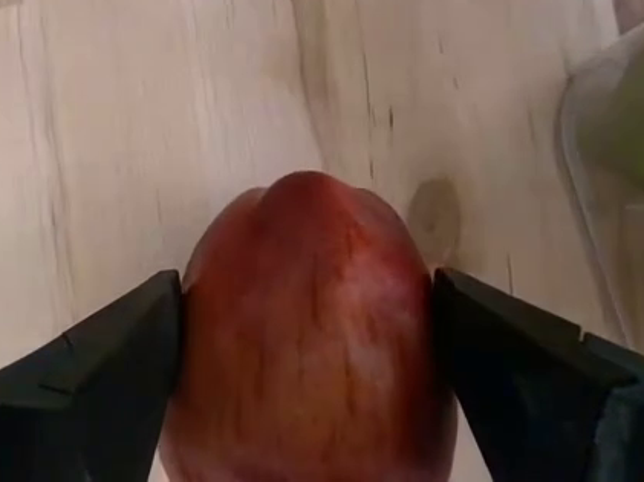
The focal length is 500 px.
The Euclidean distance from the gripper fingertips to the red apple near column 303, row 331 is 0.028 m.
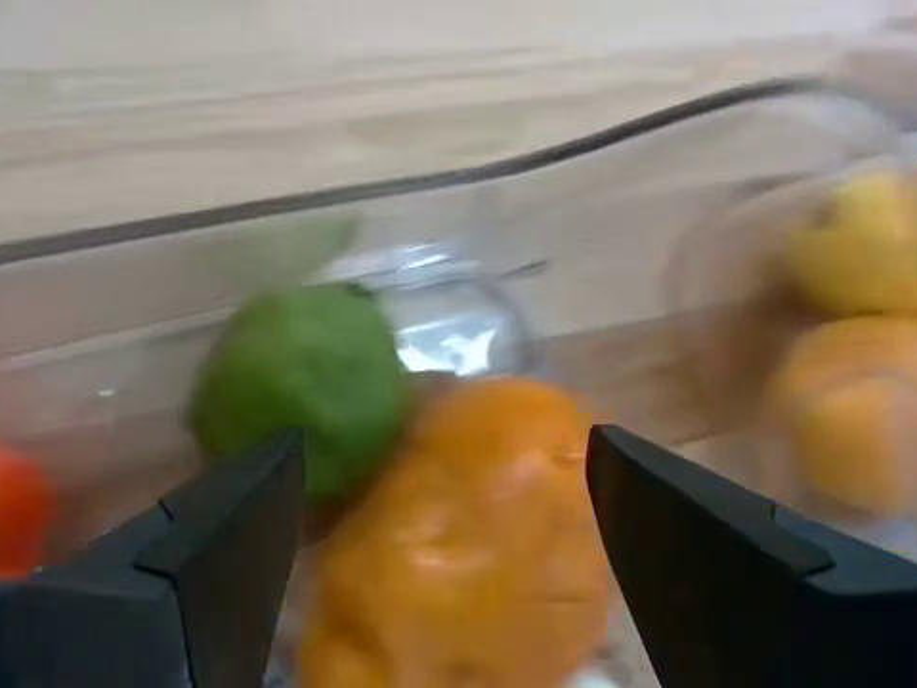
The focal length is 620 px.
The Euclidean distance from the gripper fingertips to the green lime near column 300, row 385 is 0.035 m.
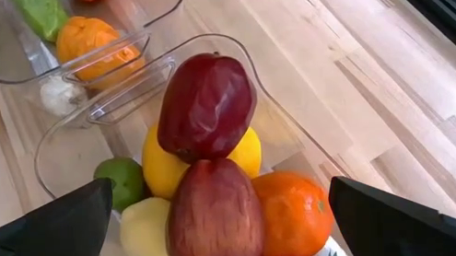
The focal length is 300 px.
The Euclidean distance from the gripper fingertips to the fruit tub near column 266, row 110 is 0.228 m.
